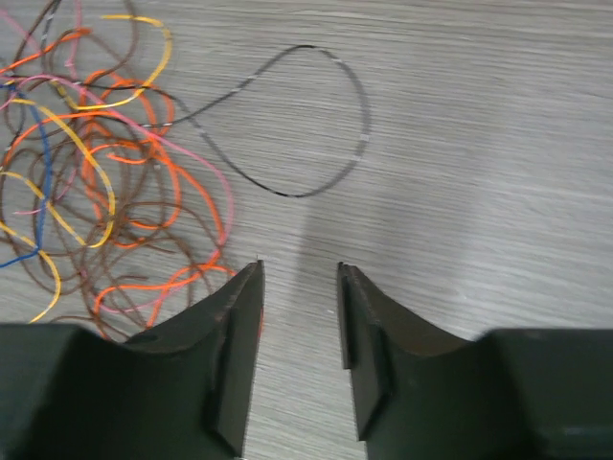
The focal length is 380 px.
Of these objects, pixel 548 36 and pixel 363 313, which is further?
pixel 548 36

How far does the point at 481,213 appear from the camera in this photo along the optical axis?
208 mm

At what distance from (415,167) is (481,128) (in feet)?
0.135

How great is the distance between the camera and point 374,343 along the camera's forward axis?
0.255 feet

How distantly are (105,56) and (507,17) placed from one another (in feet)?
0.818

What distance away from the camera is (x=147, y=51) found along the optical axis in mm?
244

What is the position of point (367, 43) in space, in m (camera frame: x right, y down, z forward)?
(0.035, -0.109, 0.218)

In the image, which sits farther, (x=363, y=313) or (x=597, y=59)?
(x=597, y=59)

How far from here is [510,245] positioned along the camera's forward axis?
0.675 feet

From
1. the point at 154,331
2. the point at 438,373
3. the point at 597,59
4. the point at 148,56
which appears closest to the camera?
the point at 438,373

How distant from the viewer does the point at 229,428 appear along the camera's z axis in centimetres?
8.7

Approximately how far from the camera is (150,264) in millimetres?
246

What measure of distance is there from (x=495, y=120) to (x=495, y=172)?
0.096 feet

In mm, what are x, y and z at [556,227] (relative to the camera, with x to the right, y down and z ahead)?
(134, -1, 201)

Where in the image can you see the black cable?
[315, 125]

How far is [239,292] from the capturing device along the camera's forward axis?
0.108 metres

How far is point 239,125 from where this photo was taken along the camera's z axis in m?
0.233

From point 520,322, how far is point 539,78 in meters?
0.134
